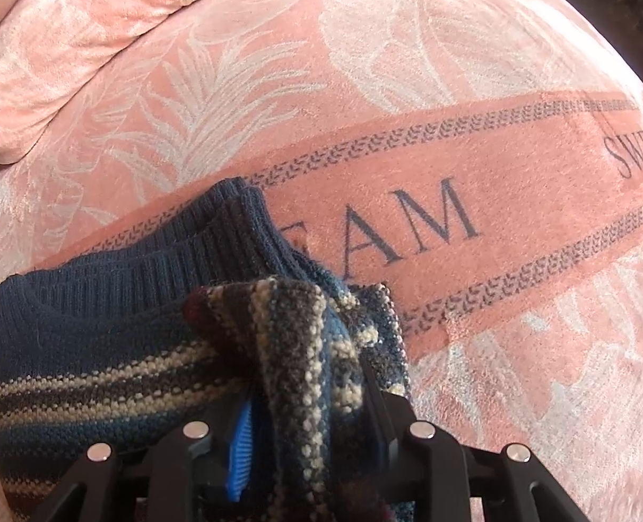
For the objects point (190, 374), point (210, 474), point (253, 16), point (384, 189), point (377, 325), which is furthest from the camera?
point (253, 16)

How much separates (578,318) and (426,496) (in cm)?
17.8

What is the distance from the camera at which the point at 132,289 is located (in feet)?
0.505

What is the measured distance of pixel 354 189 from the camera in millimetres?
187

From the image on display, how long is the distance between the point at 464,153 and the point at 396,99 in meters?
0.060

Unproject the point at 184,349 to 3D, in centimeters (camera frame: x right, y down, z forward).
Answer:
(-5.7, 3.6, 12.3)

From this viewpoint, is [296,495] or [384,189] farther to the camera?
[384,189]

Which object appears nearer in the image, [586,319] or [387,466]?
[387,466]

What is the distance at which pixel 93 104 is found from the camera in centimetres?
23.8

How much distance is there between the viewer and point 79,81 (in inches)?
9.00

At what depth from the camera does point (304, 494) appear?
7.0 centimetres

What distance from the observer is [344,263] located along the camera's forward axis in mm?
176

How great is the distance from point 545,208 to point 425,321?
0.119 m

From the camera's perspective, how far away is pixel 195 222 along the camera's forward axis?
0.181m

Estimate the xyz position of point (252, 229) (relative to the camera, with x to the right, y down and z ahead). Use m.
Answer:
(-0.034, -0.016, 0.160)

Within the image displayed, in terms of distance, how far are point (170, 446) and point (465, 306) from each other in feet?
0.510

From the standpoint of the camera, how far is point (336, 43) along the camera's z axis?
0.741 ft

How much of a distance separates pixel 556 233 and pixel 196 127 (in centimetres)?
25.8

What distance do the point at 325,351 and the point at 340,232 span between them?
0.322ft

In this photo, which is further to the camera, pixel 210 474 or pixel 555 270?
pixel 555 270

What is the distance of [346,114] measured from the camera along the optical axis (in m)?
0.204

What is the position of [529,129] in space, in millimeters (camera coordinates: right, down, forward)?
(158, -104, 197)

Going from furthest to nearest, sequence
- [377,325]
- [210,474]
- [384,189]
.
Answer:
1. [384,189]
2. [377,325]
3. [210,474]
